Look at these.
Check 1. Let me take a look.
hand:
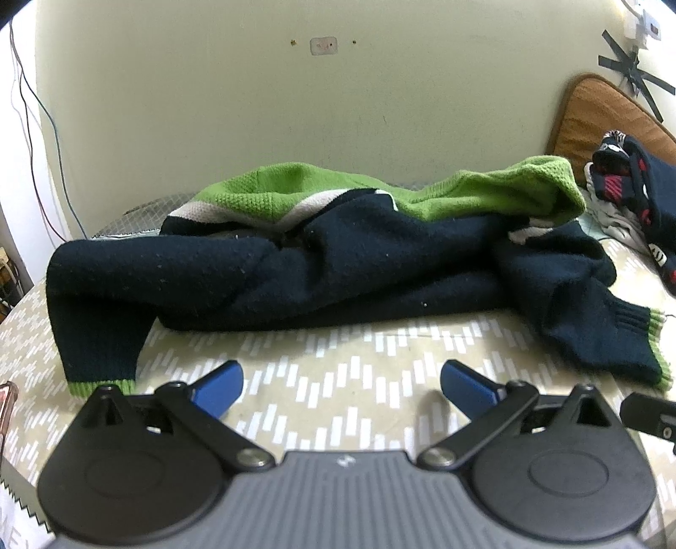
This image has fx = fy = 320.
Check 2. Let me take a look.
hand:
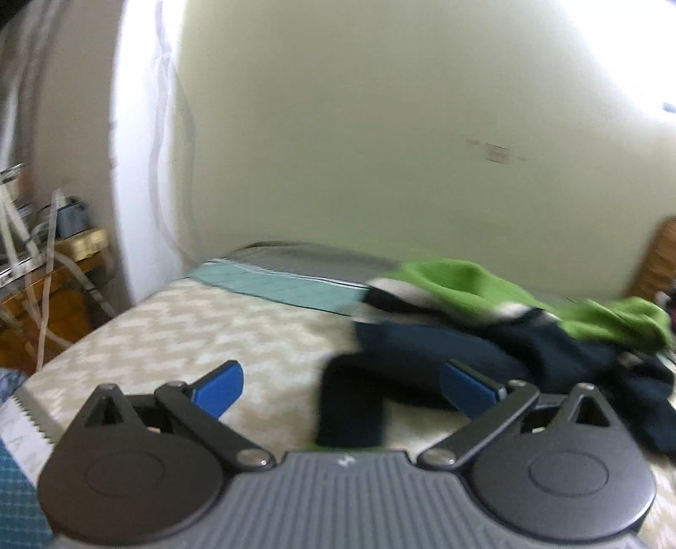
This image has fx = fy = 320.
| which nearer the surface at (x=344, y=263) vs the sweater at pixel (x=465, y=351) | The sweater at pixel (x=465, y=351). |
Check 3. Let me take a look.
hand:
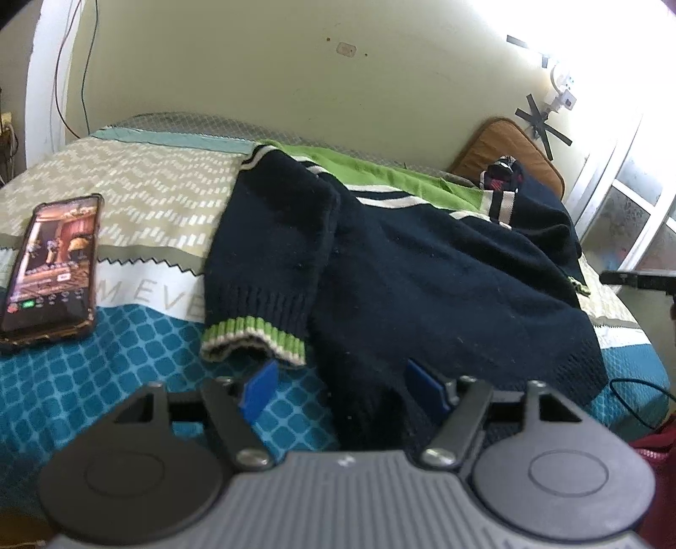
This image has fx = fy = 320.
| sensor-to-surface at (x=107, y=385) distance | 0.107m. |
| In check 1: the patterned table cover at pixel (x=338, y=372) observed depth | 0.175m. |
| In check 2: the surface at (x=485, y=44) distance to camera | 0.332m. |
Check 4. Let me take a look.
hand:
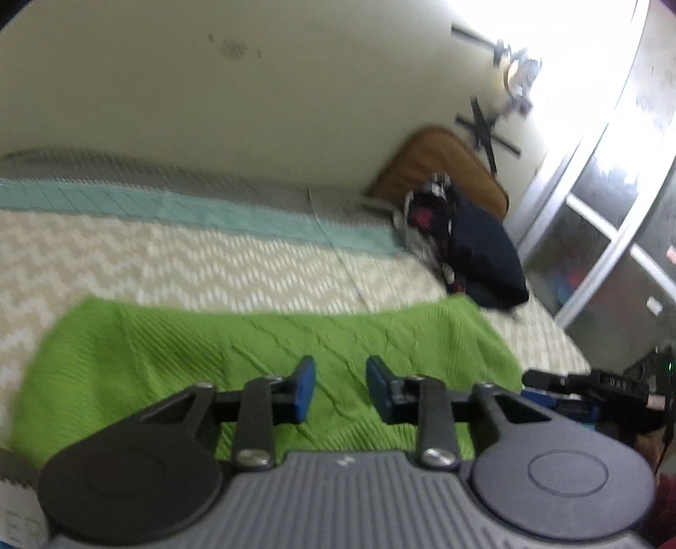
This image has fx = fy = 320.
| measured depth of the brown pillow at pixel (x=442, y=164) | 0.577m. |
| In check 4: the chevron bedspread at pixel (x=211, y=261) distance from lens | 0.307m. |
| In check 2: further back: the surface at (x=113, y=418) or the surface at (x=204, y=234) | The surface at (x=204, y=234). |
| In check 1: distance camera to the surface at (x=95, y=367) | 0.138m. |
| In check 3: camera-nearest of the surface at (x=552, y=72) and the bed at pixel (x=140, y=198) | The bed at pixel (x=140, y=198). |
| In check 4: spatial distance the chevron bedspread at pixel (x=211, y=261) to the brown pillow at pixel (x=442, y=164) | 0.485m. |
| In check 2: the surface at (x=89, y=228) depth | 0.435m. |
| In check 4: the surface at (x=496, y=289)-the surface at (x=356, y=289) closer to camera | The surface at (x=356, y=289). |
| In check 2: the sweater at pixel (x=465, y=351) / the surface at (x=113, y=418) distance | 0.198m. |
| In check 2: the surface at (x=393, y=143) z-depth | 0.440m. |
